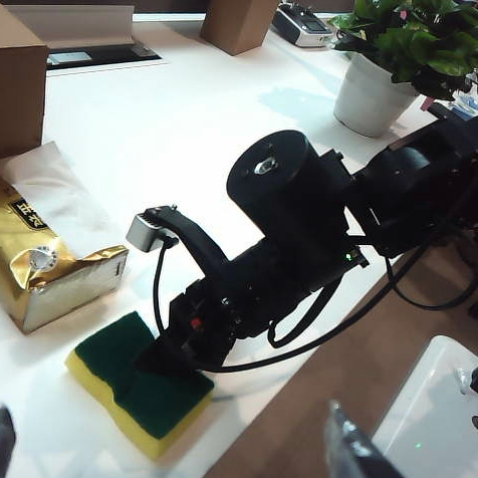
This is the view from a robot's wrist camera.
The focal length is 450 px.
> Ignoring left-right and up-down, how far ahead of the fingers along the approach axis is the tissue pack?
246mm
> Estimate depth: the sponge.
341mm
> Which way should the end effector shift to line up with the sponge, left or right?
left
> My fingers vs the tissue pack: how far apart, left to right?
146mm left
